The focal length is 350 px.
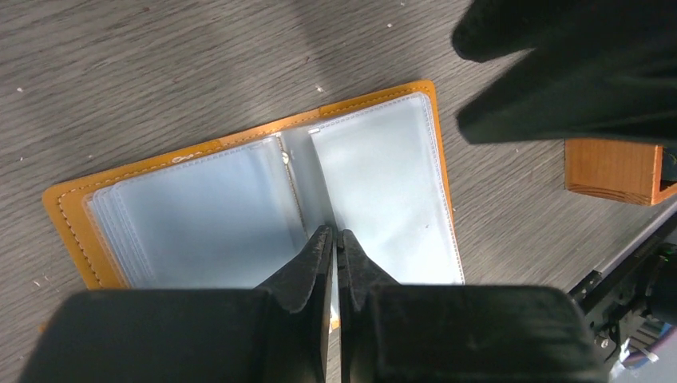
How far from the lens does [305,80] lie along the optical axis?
5.59 inches

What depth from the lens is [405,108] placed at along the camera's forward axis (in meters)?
0.144

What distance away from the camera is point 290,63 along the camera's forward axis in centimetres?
13.8

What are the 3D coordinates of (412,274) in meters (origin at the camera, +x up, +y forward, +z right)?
(-0.038, 0.162, 0.035)

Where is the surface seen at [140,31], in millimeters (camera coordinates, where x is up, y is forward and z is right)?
(54, 114, -66)

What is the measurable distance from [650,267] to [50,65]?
0.407 metres

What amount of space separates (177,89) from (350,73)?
0.070m

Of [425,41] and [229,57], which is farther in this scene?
[425,41]

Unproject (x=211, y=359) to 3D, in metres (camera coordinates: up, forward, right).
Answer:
(-0.015, 0.030, -0.011)

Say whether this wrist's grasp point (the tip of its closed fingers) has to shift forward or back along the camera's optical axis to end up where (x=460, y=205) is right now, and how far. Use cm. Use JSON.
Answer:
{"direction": "forward", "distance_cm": 4.5}

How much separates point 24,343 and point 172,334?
0.433 feet

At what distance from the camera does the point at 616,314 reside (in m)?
0.284

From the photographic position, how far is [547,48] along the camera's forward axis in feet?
0.207

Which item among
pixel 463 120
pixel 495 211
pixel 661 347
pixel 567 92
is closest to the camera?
pixel 567 92

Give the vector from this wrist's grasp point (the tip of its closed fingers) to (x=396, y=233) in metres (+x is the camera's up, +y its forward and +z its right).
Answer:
(0.000, 0.005, 0.028)

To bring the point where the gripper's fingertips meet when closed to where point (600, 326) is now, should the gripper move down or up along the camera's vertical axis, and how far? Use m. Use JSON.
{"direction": "down", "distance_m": 0.091}

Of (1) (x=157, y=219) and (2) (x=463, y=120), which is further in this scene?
(1) (x=157, y=219)

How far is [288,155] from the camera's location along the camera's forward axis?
0.138 m

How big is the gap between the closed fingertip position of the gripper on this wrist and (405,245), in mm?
34

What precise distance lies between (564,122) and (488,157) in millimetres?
126

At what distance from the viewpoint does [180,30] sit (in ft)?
0.391

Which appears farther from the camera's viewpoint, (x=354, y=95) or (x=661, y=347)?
(x=661, y=347)

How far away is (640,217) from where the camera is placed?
0.290 m

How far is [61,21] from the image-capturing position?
10.5cm

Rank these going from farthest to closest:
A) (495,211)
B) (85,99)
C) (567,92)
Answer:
1. (495,211)
2. (85,99)
3. (567,92)

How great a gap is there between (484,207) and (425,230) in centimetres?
6.4

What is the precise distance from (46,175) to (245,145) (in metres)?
0.064
